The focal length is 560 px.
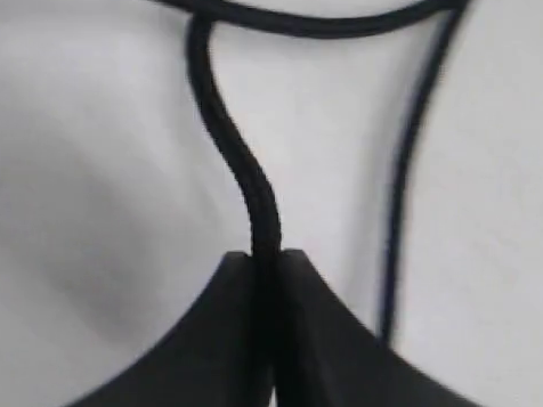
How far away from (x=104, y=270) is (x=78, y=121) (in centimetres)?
4.5

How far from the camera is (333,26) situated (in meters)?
0.174

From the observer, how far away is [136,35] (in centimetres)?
16.1

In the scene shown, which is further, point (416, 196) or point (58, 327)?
point (416, 196)

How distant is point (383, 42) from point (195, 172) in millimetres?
76

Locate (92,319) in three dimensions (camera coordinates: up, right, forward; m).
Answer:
(-0.035, -0.054, 0.171)

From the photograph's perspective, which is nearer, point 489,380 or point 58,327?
point 58,327

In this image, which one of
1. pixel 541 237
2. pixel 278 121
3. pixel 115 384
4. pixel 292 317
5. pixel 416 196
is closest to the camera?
pixel 115 384

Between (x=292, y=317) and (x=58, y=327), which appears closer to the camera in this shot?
(x=292, y=317)

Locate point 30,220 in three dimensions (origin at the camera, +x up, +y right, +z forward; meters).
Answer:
(-0.005, -0.070, 0.161)

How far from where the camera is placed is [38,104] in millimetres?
156

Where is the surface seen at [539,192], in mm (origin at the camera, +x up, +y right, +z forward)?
(5, 100, 216)

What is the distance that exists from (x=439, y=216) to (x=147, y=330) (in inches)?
4.25

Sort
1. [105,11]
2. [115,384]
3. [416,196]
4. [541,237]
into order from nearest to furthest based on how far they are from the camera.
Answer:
[115,384]
[105,11]
[416,196]
[541,237]

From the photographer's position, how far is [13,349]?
0.165m

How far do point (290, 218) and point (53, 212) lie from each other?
0.074m

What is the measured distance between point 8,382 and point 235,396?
12.8 cm

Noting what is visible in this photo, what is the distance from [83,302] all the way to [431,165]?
4.89 inches

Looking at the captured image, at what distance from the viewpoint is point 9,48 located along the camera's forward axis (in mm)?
151

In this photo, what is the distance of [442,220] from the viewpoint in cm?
20.5

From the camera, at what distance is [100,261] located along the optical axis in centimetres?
16.9

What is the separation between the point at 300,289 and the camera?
0.323 ft

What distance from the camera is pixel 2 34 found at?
5.91 inches
